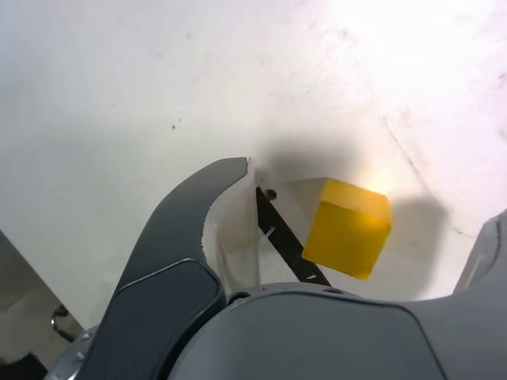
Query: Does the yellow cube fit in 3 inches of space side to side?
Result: Yes
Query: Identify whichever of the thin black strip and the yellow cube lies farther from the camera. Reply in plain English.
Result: Measured from the camera, the farther of the thin black strip and the yellow cube is the thin black strip.
